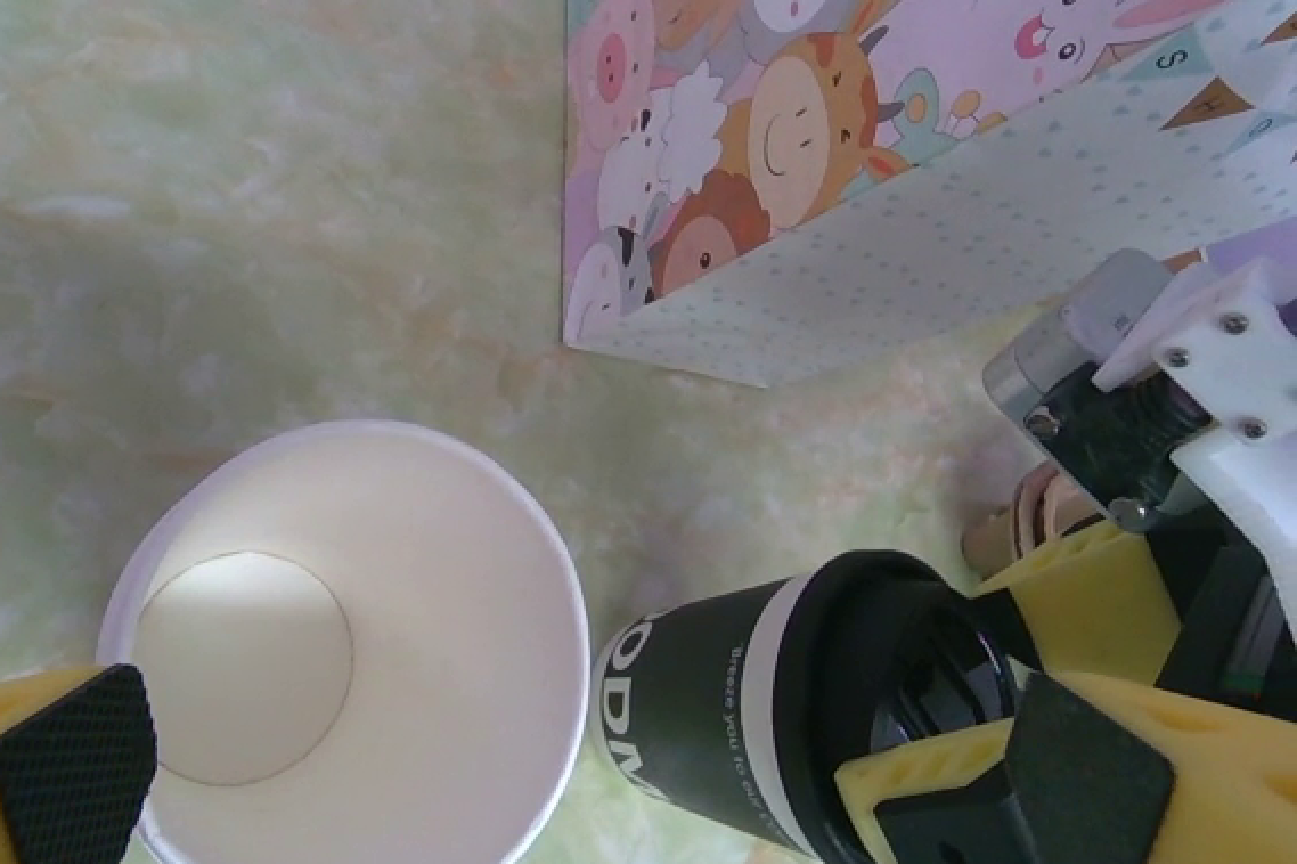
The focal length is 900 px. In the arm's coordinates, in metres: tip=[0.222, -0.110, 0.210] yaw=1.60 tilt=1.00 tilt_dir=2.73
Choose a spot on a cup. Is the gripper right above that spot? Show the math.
Cup: at (737, 698)
Spot straight below the gripper: (207, 679)
Gap right in the image ≈ 0.125 m
Gap up in the image ≈ -0.003 m
Image right, in the arm's axes = (cos(yaw), sin(yaw)) = (cos(1.60), sin(1.60)) = (-0.029, 1.000)
Image up, in the arm's axes = (-sin(yaw), cos(yaw)) = (-1.000, -0.029)
Move = gap right * image right + gap up * image up = 0.125 * (-0.029, 1.000) + (-0.003) * (-1.000, -0.029) = (-0.001, 0.125) m
Goal = tip + move = (0.222, -0.110) + (-0.001, 0.125) = (0.221, 0.015) m
Length of the move = sqrt((-0.001)^2 + 0.125^2) = 0.125 m
Lined up (within 0.02 m)? 0.125 >= 0.02, so no
